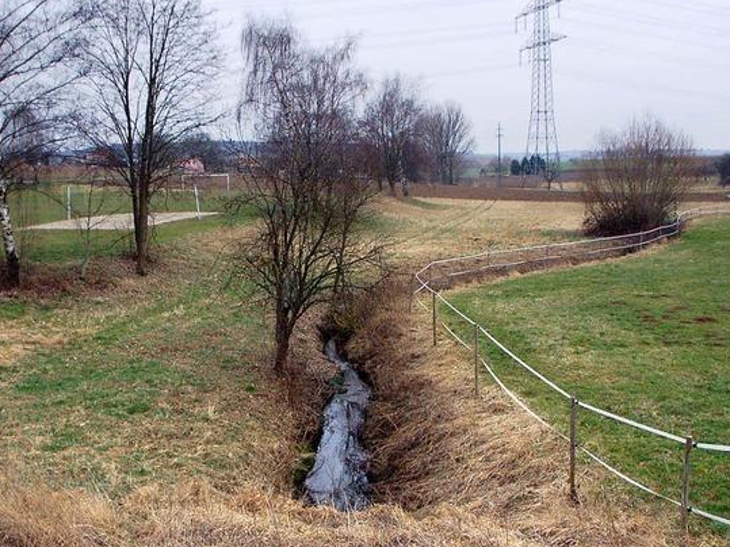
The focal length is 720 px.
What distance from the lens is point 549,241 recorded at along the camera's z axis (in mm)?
38108

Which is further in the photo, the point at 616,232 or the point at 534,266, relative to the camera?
the point at 616,232

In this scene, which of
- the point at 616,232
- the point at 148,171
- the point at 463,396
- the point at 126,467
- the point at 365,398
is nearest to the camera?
the point at 126,467

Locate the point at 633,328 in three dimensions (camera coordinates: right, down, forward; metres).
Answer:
(6.50, 1.33, 17.19)

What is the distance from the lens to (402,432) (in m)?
12.7

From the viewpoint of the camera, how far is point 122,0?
23.0 m

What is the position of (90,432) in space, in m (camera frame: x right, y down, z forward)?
(-4.28, 2.48, 11.32)

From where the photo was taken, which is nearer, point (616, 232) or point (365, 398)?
point (365, 398)

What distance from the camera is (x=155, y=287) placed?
77.1ft

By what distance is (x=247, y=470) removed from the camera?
1095cm

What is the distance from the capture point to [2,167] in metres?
19.3

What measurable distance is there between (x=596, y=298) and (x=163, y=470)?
598 inches

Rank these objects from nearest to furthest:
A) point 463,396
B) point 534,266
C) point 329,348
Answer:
point 463,396 < point 329,348 < point 534,266

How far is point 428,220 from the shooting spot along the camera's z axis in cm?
5298

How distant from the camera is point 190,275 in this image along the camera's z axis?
25944 mm

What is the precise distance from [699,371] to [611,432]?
3940 millimetres

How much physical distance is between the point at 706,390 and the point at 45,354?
13.2 metres

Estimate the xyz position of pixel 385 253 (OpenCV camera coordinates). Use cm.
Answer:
(93, -90, 3267)

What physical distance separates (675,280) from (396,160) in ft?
146

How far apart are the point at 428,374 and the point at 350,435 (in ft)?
6.59

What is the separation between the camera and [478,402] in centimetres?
1209

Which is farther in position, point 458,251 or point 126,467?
point 458,251

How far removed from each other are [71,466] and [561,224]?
41.9m
